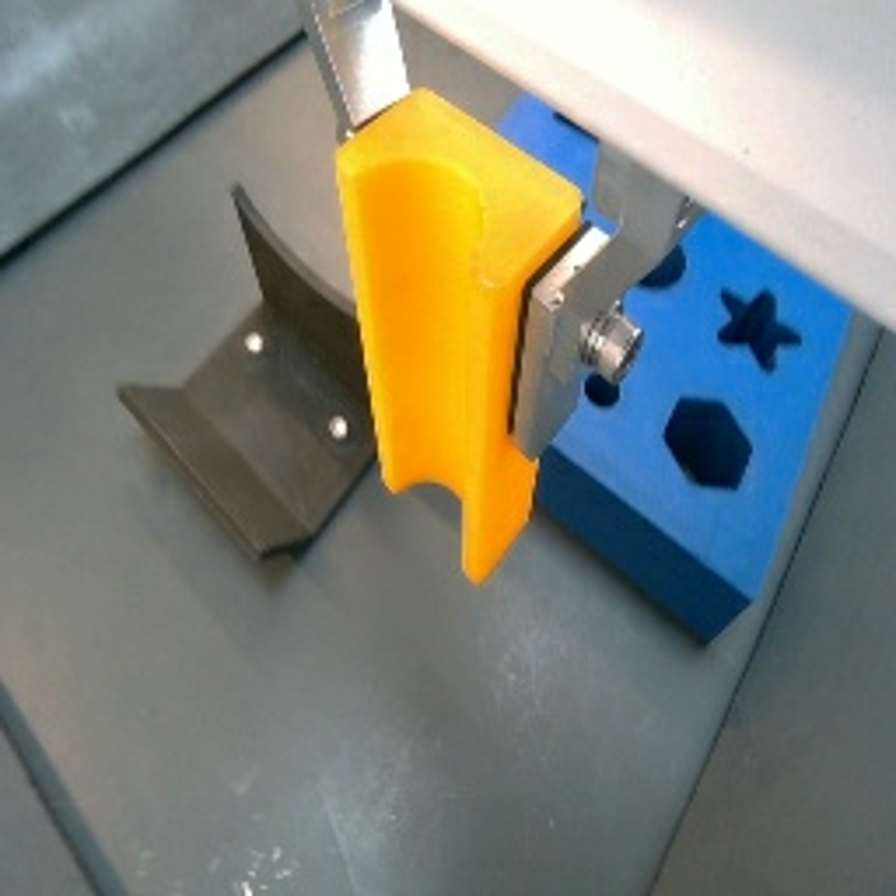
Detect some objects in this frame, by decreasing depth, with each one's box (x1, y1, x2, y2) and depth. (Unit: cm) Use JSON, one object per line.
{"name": "black plastic bracket", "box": [119, 186, 374, 560], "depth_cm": 32.4}
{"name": "blue shape sorter block", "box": [500, 98, 861, 640], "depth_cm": 31.4}

